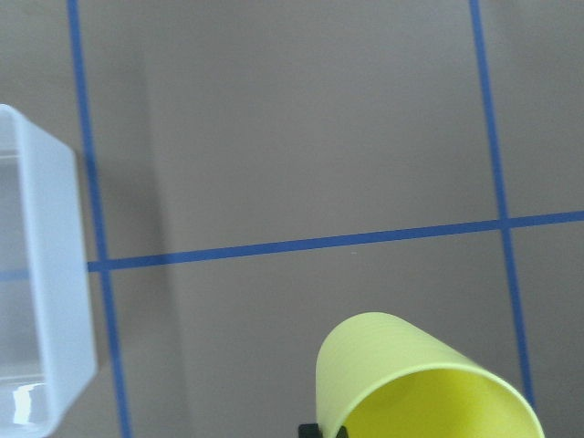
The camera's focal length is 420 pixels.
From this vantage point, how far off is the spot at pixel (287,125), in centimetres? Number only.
41.3

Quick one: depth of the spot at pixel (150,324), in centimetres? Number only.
39.8

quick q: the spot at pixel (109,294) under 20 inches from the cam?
Yes

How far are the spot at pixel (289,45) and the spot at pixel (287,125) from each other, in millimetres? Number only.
79

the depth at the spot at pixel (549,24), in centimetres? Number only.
43.6

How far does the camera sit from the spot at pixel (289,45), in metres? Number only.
0.415

